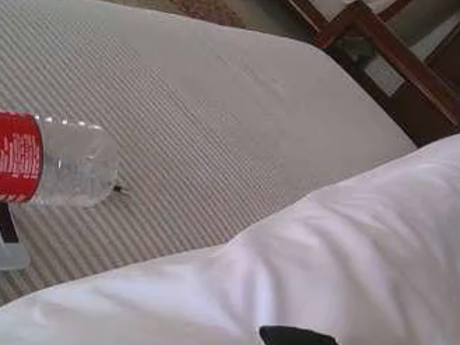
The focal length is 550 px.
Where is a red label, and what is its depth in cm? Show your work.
Position in the image: (14, 168)
Edges: (12, 201), (13, 113)
Size in pixels = √((13 - 12)² + (201 - 113)²) = 88 px
Physical size ≈ 5.8 cm
Distance from the camera = focal length × physical size / size in pixels = 550 × 5.8 / 88 = 36.2 cm
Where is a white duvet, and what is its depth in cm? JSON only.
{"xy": [459, 254], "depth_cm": 43.4}
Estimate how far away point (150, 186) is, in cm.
52.8
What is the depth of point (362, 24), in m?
1.457
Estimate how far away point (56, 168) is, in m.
0.379
